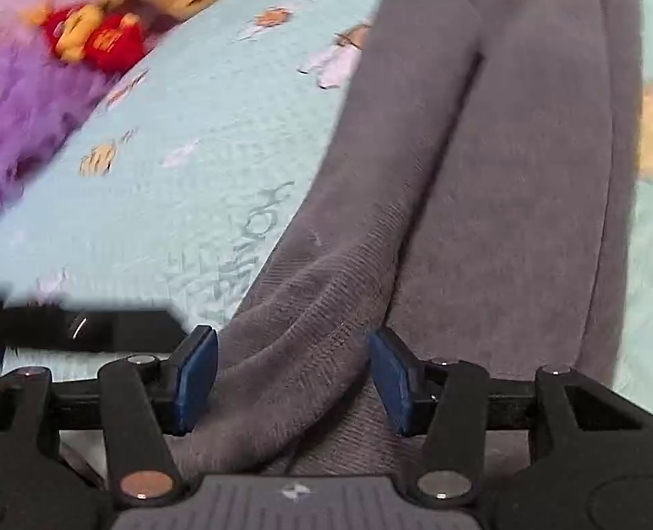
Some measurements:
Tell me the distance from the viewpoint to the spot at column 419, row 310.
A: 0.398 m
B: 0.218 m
B
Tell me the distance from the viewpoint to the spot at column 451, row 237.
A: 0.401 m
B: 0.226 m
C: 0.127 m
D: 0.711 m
B
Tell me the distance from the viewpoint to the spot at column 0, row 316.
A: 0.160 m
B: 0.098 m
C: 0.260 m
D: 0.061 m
A
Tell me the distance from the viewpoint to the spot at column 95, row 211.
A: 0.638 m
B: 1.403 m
A
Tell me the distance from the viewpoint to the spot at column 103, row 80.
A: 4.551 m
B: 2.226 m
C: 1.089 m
C
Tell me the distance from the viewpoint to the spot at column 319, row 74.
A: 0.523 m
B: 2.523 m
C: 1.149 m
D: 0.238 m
A
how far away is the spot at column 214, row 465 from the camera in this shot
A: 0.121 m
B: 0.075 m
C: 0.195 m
C
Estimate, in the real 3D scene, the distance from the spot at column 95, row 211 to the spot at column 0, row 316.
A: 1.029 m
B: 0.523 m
B
